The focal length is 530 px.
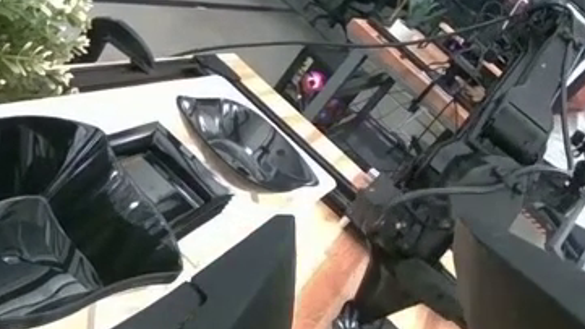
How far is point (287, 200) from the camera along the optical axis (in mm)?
388

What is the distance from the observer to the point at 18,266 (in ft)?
0.69

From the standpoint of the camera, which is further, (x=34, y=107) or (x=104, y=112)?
(x=104, y=112)

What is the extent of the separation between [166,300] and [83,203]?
0.19m

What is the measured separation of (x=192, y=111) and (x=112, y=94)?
5.1cm

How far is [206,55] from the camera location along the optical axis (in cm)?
82.4

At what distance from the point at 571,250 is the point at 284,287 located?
281.7cm

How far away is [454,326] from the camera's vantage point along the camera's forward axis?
0.69 meters

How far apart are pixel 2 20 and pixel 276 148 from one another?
18.7cm

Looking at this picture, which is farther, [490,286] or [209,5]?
[209,5]

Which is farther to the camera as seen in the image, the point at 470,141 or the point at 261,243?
the point at 470,141

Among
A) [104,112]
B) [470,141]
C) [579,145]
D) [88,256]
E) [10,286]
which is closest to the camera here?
[10,286]

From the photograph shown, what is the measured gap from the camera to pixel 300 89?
2.56m

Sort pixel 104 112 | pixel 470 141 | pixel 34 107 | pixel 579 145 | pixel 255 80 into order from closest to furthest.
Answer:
pixel 34 107 < pixel 104 112 < pixel 470 141 < pixel 255 80 < pixel 579 145

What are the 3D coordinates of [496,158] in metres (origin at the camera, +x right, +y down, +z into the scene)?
(0.188, -0.006, 0.471)

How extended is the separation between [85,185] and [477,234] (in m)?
0.20

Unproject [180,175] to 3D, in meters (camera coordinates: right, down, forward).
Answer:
(-0.062, 0.006, 0.300)

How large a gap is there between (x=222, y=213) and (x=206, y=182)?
29mm

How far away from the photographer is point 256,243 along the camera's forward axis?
0.295ft

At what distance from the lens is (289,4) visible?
4507 mm

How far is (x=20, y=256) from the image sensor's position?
0.710 feet

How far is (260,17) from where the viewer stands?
160.43 inches

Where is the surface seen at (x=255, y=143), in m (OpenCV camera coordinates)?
(-0.026, -0.015, 0.376)
